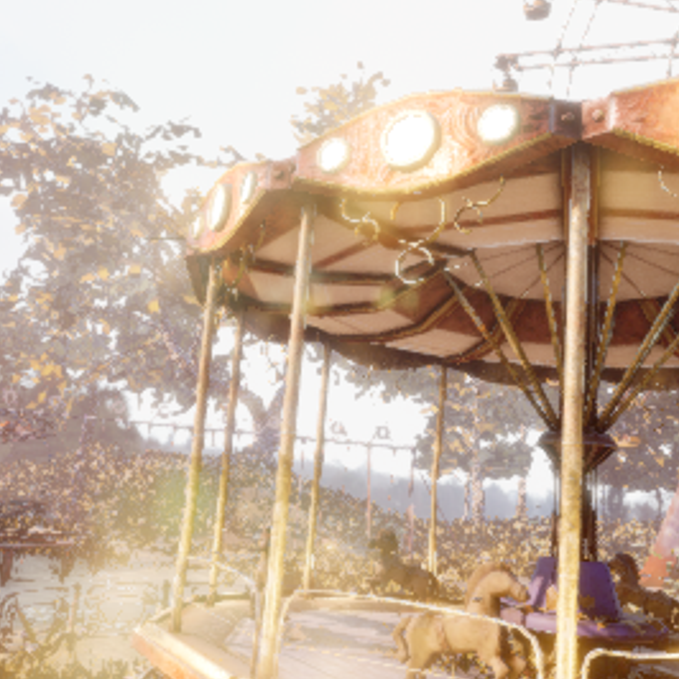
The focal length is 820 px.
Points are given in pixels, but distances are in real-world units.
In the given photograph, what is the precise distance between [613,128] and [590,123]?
0.54 feet

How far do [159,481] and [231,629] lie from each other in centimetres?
4307

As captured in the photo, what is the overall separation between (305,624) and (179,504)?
1615 inches

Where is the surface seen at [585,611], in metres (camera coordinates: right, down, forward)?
(2.18, 2.44, 7.47)

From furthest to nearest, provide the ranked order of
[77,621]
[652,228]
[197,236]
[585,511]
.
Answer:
[77,621] > [585,511] > [197,236] > [652,228]

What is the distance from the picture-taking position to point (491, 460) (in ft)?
264

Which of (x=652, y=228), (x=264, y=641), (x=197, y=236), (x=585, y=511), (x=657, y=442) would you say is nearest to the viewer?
(x=264, y=641)

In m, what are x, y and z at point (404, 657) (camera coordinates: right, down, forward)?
(0.43, 2.21, 5.70)

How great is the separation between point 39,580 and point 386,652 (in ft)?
51.5

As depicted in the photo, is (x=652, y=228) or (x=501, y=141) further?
(x=652, y=228)

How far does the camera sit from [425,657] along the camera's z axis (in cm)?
555

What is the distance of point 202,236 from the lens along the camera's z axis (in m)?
7.02

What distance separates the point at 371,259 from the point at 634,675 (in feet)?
14.7

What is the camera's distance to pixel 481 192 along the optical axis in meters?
5.67

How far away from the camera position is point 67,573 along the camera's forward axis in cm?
2253

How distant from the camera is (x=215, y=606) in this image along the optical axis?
8.85 metres

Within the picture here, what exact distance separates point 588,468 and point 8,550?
15240mm

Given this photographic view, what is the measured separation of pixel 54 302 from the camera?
2049 inches

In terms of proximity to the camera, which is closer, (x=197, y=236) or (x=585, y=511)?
(x=197, y=236)

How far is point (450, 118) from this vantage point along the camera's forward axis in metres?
5.11

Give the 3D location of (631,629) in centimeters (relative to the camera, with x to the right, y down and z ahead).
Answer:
(246, 248, 715)

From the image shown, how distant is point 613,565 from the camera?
10627 millimetres

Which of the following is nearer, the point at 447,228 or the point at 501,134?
the point at 501,134
